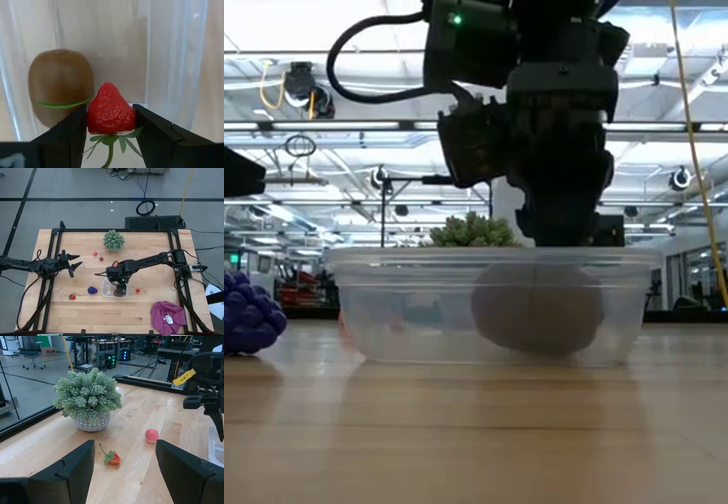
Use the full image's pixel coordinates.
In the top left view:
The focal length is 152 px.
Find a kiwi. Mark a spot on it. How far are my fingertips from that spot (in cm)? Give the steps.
Where the fingertips would meet: at (109, 110), depth ≈ 10.9 cm
Kiwi: at (62, 83), depth ≈ 10.5 cm
Ahead = object depth − fingertip depth = 10.5 − 10.9 = -0.4 cm
Right of the fingertips ≈ -3.3 cm
Down from the fingertips ≈ -1.9 cm
Straight-line distance = √(ahead² + right² + down²) = √((-0.4)² + (-3.3)² + (-1.9)²) = 3.8 cm
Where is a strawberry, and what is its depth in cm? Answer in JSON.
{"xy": [110, 111], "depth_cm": 9.0}
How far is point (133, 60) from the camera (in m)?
0.129
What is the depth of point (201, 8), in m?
0.106
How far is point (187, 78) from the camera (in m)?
0.121
